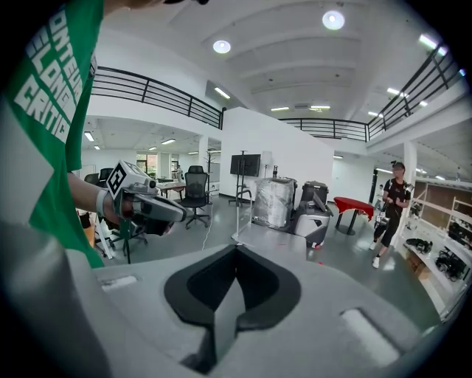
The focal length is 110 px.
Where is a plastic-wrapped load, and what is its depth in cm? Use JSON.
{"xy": [274, 195], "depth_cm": 186.7}
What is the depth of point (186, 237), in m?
1.741
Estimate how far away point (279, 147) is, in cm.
316.3
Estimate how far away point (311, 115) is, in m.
5.720
